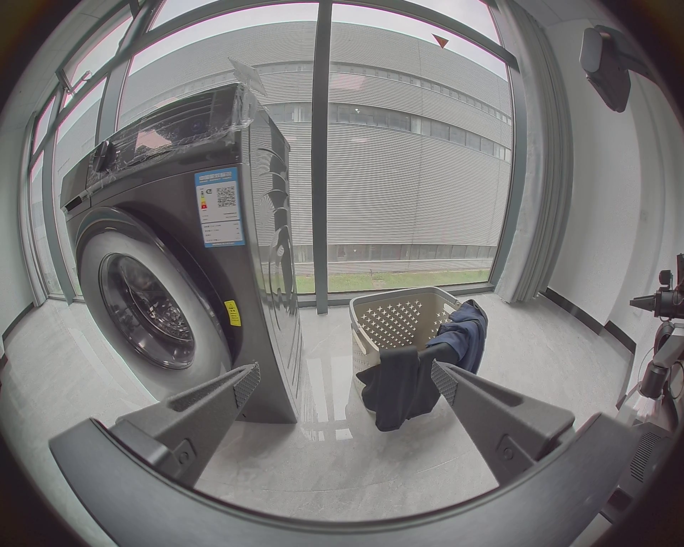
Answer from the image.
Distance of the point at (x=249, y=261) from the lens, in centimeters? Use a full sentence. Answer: The point at (x=249, y=261) has a depth from the camera of 25.9 cm.
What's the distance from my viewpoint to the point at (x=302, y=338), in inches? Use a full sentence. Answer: Measured from the camera, the point at (x=302, y=338) is 35.0 in away.
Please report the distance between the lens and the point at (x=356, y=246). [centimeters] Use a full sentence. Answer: The point at (x=356, y=246) lies at roughly 110.8 cm from the camera.
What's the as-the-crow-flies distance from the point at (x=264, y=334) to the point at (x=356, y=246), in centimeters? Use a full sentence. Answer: Between the point at (x=264, y=334) and the point at (x=356, y=246), the distance is 86.7 cm.
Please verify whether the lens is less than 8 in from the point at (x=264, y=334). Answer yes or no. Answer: no
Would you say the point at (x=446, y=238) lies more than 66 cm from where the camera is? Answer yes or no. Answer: yes
